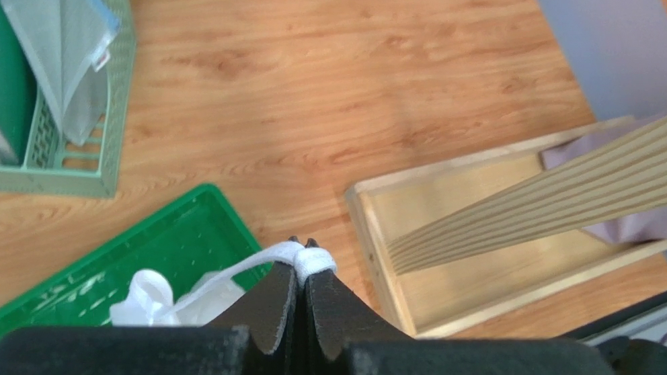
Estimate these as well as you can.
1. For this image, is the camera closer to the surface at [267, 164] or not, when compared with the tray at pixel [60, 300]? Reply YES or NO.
NO.
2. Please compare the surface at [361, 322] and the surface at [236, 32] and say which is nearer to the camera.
The surface at [361, 322].
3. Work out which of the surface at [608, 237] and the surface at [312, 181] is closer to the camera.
The surface at [312, 181].
